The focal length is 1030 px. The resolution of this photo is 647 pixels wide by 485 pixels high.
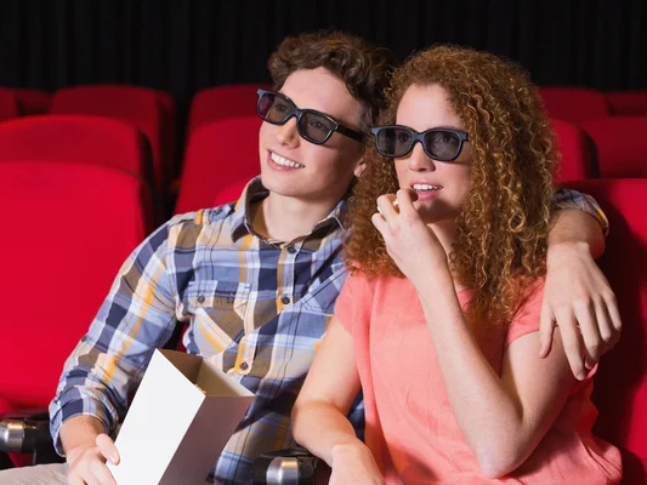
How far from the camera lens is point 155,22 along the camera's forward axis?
634 cm

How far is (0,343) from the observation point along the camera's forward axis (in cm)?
210

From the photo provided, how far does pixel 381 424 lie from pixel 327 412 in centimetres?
9

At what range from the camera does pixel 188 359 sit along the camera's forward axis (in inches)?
62.8

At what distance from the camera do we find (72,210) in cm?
211

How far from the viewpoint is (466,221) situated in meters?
1.49

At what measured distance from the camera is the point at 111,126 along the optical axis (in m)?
2.88

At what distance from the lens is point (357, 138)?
1823 mm

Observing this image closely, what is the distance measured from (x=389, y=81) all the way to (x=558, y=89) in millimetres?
2678

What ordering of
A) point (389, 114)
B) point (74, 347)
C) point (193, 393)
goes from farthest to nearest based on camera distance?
point (74, 347), point (389, 114), point (193, 393)

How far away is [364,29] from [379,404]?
194 inches

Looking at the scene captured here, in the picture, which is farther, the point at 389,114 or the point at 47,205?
the point at 47,205

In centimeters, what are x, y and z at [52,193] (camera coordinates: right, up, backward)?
(-56, 10, -213)

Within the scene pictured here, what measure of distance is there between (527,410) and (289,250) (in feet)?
1.98

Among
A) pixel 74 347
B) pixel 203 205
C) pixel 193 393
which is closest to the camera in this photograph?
pixel 193 393

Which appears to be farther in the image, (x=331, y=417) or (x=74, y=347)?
(x=74, y=347)

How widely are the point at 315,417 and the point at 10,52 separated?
17.7 ft

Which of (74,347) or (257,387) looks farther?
(74,347)

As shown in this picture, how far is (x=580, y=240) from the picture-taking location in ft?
4.69

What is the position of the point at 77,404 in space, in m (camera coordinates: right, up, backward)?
(-0.41, -0.27, -1.74)

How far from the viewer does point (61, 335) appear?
2093 mm

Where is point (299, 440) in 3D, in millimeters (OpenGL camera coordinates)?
(-37, -304, -1578)

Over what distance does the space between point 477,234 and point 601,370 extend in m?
0.33
